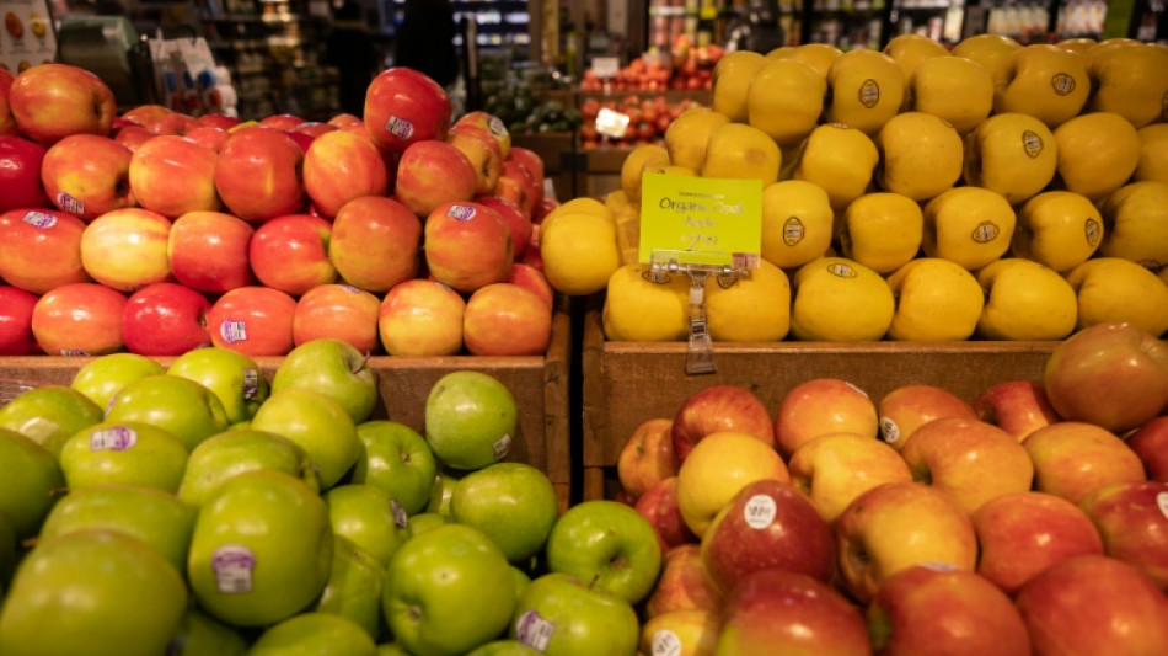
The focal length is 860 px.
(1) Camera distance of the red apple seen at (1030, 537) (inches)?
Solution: 19.1 in
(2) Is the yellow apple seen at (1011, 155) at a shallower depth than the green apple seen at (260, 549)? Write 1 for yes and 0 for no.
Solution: 0
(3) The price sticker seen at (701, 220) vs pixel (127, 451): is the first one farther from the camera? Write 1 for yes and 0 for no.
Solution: 1
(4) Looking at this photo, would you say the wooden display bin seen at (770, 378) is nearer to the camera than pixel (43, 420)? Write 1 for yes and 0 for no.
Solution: 0
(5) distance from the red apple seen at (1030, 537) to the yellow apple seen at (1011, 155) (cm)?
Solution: 40.4 cm
